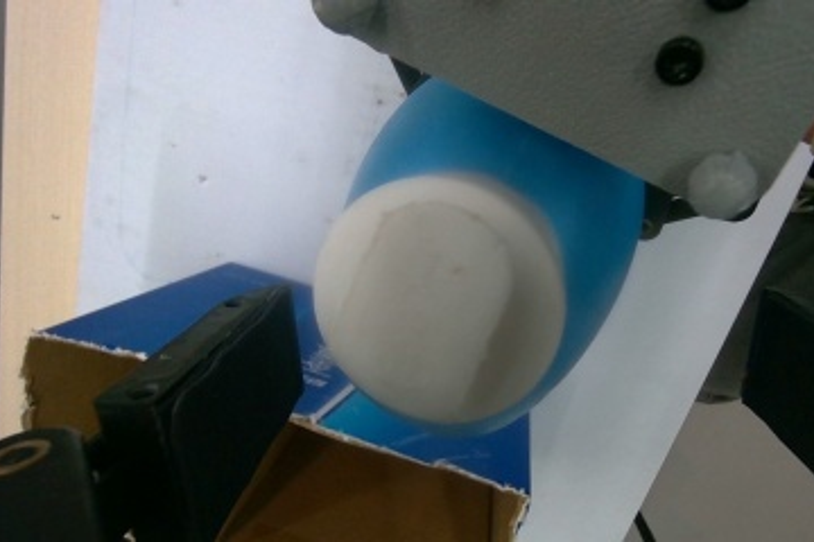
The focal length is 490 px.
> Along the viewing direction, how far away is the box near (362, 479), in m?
About 0.331 m
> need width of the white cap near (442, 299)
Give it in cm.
About 2.6 cm
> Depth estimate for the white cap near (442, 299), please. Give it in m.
About 0.047 m
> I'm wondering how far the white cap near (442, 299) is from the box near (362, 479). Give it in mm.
About 324 mm
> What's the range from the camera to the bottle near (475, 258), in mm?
About 47 mm
